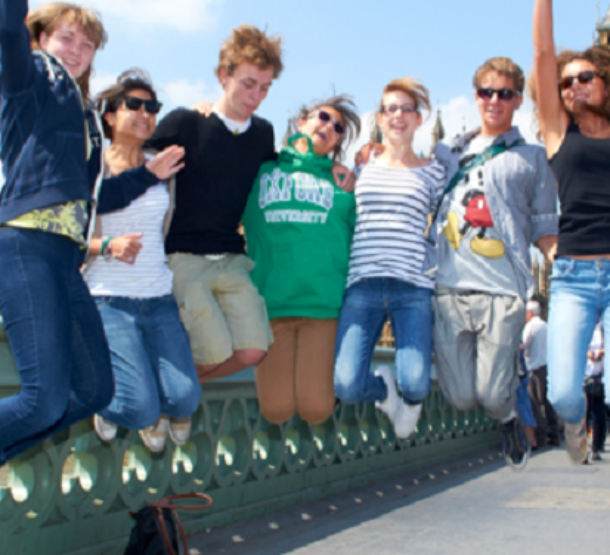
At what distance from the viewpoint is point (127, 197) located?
4628mm

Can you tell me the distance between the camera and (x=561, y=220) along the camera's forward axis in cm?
503

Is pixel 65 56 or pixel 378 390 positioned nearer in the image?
pixel 65 56

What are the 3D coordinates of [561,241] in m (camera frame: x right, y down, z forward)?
(1.29, -0.18, 4.99)

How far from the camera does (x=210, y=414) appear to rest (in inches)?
264

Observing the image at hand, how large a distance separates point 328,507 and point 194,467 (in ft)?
5.95

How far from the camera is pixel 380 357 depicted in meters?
9.45

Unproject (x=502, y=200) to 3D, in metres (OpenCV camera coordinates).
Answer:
(1.01, -0.40, 5.07)

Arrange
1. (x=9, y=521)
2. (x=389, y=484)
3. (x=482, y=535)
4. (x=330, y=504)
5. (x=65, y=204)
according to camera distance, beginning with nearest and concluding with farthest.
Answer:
(x=65, y=204) < (x=9, y=521) < (x=482, y=535) < (x=330, y=504) < (x=389, y=484)

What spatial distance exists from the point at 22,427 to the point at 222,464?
3.24 metres

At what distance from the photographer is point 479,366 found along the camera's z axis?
5.17 m

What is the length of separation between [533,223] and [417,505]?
3543 millimetres

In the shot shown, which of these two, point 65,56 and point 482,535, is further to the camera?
point 482,535

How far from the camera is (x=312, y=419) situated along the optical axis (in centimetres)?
548

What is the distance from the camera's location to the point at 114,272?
4.86m

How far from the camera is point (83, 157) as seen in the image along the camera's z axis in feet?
12.9

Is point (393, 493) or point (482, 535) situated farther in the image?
point (393, 493)

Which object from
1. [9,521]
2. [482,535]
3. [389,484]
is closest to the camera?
[9,521]

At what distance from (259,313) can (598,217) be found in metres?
1.77

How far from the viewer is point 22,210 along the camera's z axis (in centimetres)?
374

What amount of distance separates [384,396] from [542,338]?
318 inches

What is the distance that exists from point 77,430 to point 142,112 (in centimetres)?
173

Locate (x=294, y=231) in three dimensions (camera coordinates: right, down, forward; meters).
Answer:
(-0.06, -0.25, 5.28)
